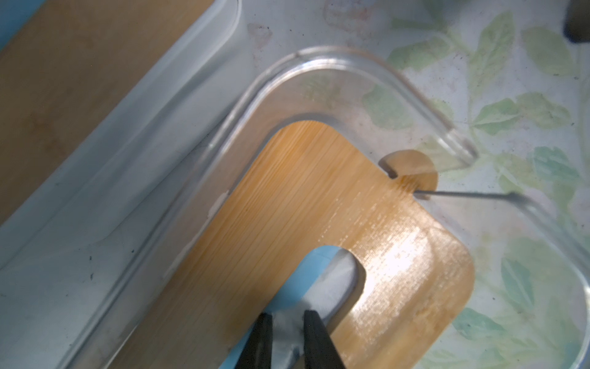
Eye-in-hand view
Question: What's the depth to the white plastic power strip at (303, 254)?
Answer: white plastic power strip not visible

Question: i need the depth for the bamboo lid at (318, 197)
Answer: about 9.2 cm

